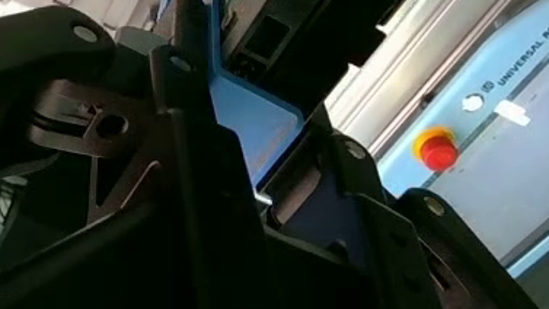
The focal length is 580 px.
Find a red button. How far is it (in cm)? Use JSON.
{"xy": [437, 152], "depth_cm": 47.5}
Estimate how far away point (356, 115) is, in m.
0.530
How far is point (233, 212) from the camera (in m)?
0.085
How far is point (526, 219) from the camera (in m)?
0.554
